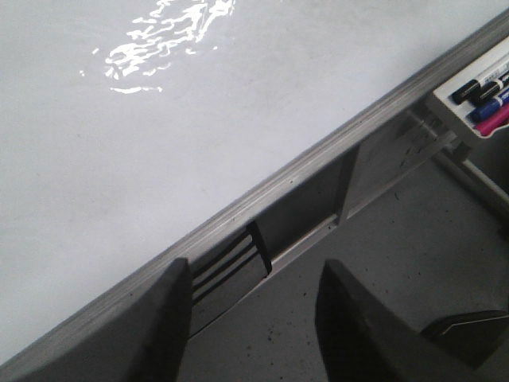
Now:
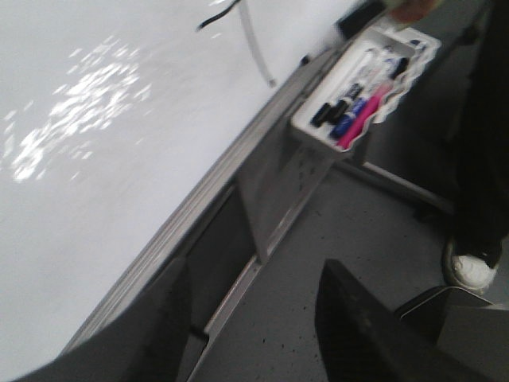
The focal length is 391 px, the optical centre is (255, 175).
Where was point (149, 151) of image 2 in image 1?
[313, 73]
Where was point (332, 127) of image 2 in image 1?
[472, 108]
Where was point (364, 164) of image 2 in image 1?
[465, 162]
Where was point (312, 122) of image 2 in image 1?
[451, 97]
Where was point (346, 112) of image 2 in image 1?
[495, 96]
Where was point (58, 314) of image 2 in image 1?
[195, 198]
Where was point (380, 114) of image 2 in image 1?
out of view
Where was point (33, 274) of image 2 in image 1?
[187, 155]
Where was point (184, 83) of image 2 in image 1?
[368, 12]
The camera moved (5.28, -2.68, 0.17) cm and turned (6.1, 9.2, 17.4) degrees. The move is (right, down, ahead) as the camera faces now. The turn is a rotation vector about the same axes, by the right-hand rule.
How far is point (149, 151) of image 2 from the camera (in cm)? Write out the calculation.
In image 1: (313, 73)
Lens distortion: small
Corrected for the turn = (313, 73) rotated by (-6.1, -9.2, -17.4) degrees = (224, 113)
Disparity in x = 224 - 149 = 75 px
Pixels from centre = 224 - 255 = -31 px
Depth = (focal length × move right - pixels from centre × move ahead) / disparity = (391 × 5.28 - (-31) × 0.17) / 75 = (2064.48 - (-5.27)) / 75 = 2069.75 / 75 = 27.6 cm
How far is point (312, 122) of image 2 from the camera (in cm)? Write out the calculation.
In image 1: (451, 97)
Lens distortion: small
Corrected for the turn = (451, 97) rotated by (-6.1, -9.2, -17.4) degrees = (352, 101)
Disparity in x = 352 - 312 = 40 px
Pixels from centre = 352 - 255 = 97 px
Depth = (focal length × move right - pixels from centre × move ahead) / disparity = (391 × 5.28 - 97 × 0.17) / 40 = (2064.48 - 16.49) / 40 = 2047.99 / 40 = 51.2 cm
